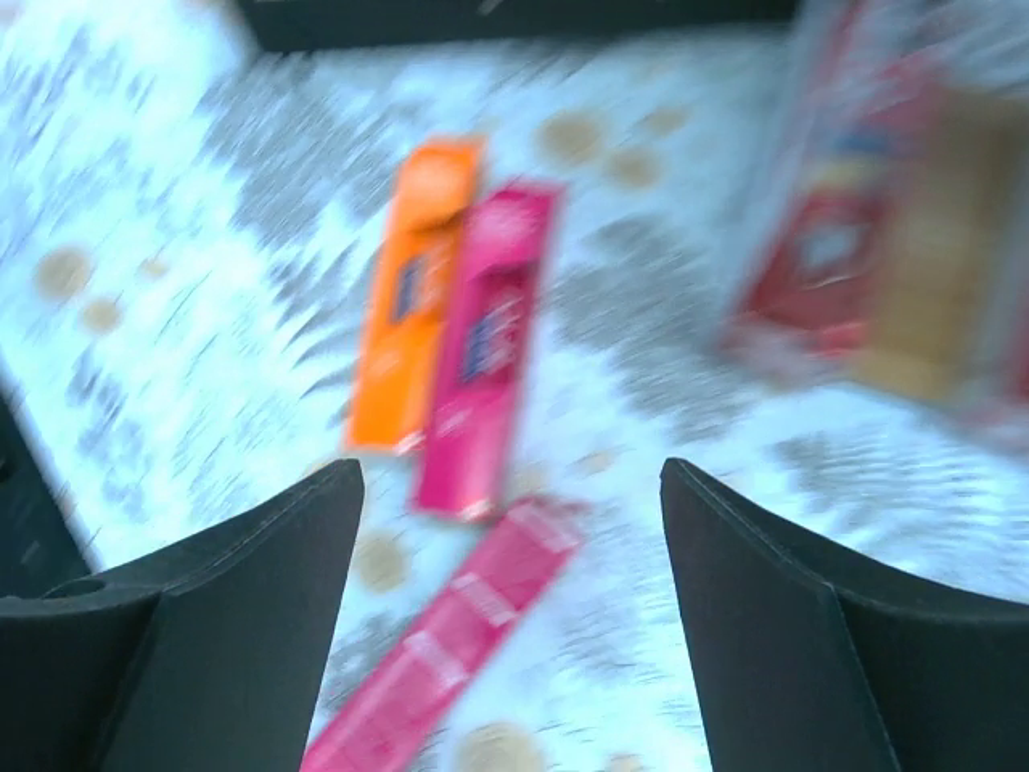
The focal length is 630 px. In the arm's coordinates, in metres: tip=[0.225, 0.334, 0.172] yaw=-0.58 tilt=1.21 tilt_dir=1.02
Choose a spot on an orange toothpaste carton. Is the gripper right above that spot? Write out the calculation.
Orange toothpaste carton: at (438, 177)
Where the gripper would land: (536, 535)
Gap right in the picture ≈ -0.048 m
Gap up in the picture ≈ 0.180 m
Picture right, in the arm's axes = (cos(yaw), sin(yaw)) = (cos(-0.58), sin(-0.58)) = (0.836, -0.548)
Picture up, in the arm's axes = (-sin(yaw), cos(yaw)) = (0.548, 0.836)
Move = gap right · picture right + gap up · picture up = -0.048 · (0.836, -0.548) + 0.180 · (0.548, 0.836) = (0.059, 0.177) m
New position = tip + move = (0.225, 0.334) + (0.059, 0.177) = (0.284, 0.511) m
Distance to move = √(0.059² + 0.177²) = 0.187 m
Lined up (within 0.02 m)? 0.187 ≥ 0.02, so no
